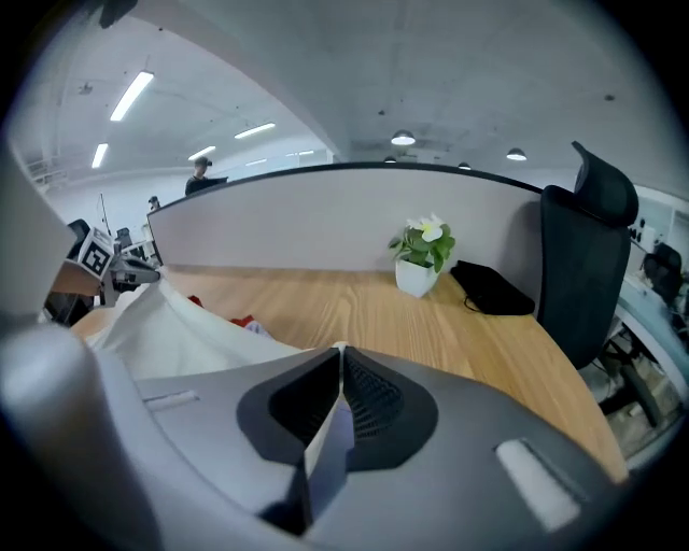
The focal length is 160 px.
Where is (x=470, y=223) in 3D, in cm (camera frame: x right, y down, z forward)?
(28.9, -10.3, 30.8)

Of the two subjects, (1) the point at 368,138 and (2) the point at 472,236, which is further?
(1) the point at 368,138

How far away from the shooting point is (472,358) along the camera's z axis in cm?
15.7

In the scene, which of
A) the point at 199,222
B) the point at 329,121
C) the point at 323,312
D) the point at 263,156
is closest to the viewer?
the point at 323,312

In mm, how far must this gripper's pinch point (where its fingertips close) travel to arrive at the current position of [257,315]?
204

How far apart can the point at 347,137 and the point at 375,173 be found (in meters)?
5.232

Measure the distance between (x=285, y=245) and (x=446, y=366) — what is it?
1.305ft

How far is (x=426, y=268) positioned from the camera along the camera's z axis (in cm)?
24.5

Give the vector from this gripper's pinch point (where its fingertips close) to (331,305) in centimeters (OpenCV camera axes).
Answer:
(-1.5, 1.0, 17.3)

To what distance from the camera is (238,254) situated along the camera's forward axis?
0.428 meters

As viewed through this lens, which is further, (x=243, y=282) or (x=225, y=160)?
(x=225, y=160)

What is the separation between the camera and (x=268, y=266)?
1.409ft

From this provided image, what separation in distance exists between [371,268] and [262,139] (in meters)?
5.835

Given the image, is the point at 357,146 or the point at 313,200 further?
the point at 357,146

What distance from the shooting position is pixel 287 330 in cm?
22.3

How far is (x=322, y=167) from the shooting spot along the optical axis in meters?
0.313

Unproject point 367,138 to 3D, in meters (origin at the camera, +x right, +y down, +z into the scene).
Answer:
(0.742, -4.057, 4.250)

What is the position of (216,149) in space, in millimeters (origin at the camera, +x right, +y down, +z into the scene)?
(-4208, -3976, 3840)

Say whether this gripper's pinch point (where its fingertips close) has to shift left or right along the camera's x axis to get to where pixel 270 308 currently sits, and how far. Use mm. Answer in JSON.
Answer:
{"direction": "left", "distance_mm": 123}

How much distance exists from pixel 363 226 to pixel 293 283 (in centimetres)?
19.9

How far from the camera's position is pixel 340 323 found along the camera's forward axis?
9.34 inches

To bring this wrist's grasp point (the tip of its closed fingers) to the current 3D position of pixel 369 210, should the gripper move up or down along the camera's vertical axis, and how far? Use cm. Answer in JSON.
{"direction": "up", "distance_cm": 17.8}

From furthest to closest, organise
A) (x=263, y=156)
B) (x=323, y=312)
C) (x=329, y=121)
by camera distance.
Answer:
(x=263, y=156) > (x=329, y=121) > (x=323, y=312)

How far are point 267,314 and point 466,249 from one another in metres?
0.448

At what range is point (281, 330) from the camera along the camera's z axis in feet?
0.733

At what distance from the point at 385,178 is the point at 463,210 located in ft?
0.611

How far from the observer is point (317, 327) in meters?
0.230
